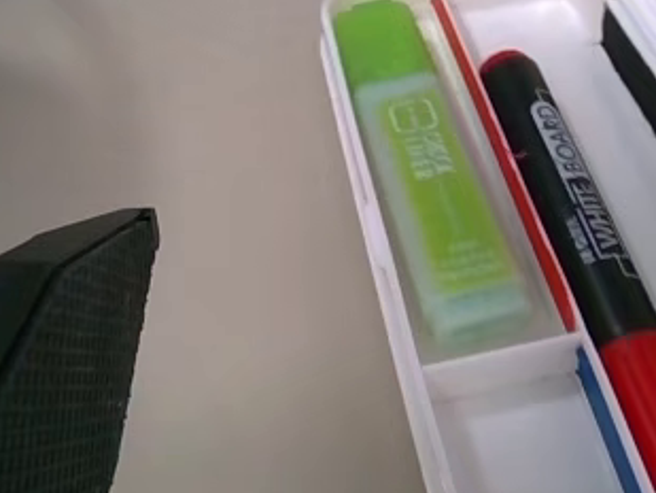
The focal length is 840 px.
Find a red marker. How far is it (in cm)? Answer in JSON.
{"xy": [599, 273], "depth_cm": 18.6}
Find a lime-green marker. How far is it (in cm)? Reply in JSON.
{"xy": [429, 179], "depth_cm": 20.9}
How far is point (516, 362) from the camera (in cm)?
18.2
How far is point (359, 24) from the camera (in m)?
0.248
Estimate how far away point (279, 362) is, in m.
0.200
